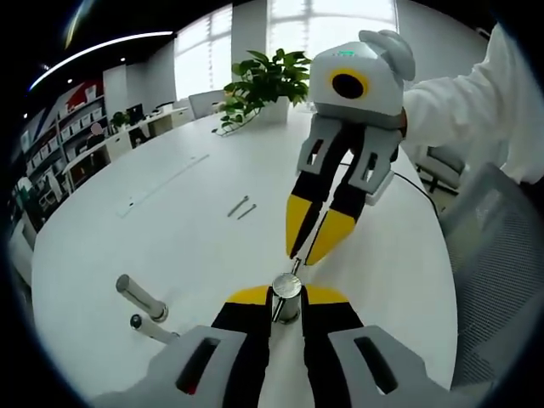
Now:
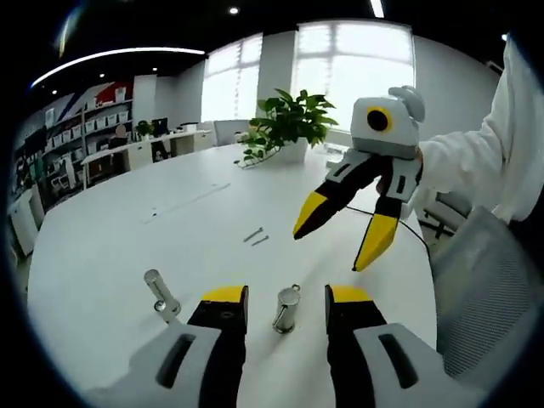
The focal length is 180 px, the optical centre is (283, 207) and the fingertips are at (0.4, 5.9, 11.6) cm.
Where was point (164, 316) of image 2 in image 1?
[144, 331]
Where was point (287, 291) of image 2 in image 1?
[284, 279]
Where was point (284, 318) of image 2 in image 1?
[285, 309]
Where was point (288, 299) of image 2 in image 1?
[286, 289]
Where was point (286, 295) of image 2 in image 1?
[283, 284]
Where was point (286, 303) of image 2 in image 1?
[284, 296]
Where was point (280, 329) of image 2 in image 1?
[283, 320]
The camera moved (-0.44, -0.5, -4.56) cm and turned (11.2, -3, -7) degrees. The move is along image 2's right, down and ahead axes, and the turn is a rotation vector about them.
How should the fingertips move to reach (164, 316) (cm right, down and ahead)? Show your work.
In image 1: (144, 331)
Lens distortion: too large to triangulate
Estimated depth ≈ 11.3 cm
Right of the camera ≈ -10.7 cm
Down from the camera ≈ 9.8 cm
Offset = (right, down, depth) - fingertips = (-10.7, 9.8, 11.3) - (0.4, 5.9, 11.6) = (-11.1, 3.9, -0.3) cm
If I closed now, would that point be between the fingertips? no
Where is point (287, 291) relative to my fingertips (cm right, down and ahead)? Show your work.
In image 1: (284, 279)
Lens distortion: too large to triangulate
Estimated depth ≈ 15.0 cm
Right of the camera ≈ 0.4 cm
Down from the camera ≈ 7.6 cm
Offset = (right, down, depth) - fingertips = (0.4, 7.6, 15.0) - (0.4, 5.9, 11.6) = (0.0, 1.7, 3.4) cm
If I closed now, would that point be between the fingertips? no
